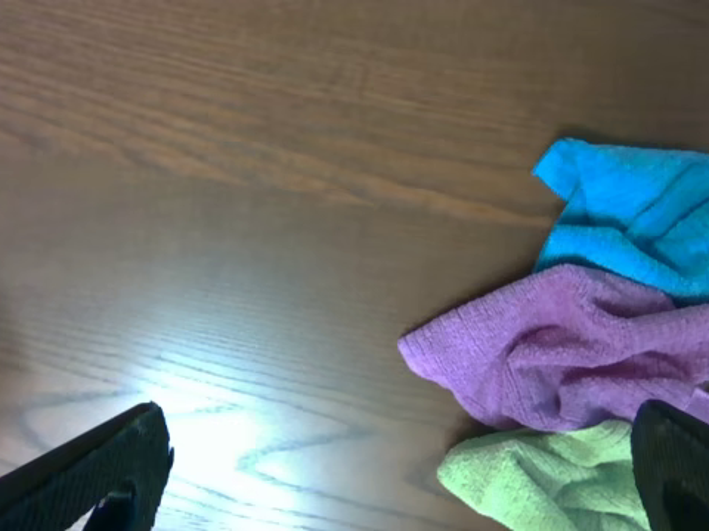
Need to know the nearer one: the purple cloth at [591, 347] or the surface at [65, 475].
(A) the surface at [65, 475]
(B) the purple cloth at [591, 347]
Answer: (A)
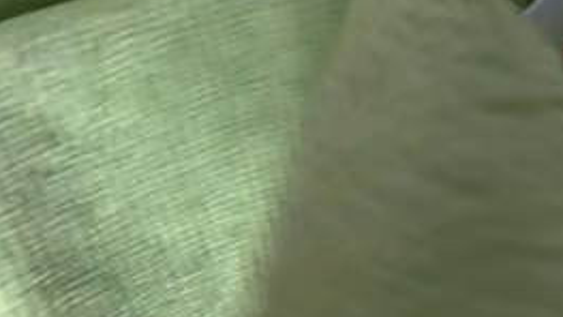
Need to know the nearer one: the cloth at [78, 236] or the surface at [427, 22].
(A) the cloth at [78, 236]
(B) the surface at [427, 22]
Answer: (B)
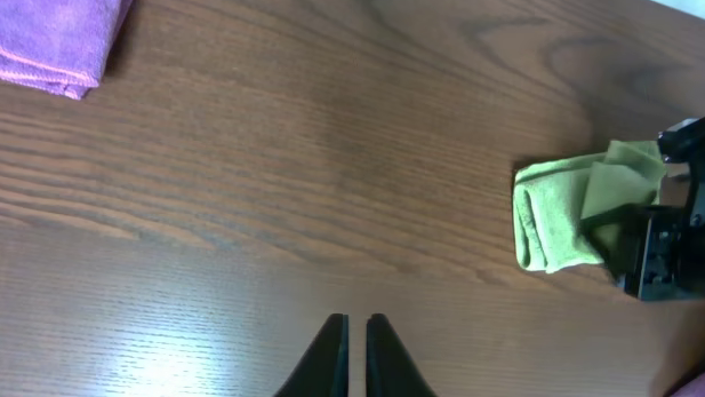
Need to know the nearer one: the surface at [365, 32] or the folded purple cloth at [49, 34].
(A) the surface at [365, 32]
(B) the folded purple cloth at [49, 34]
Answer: (B)
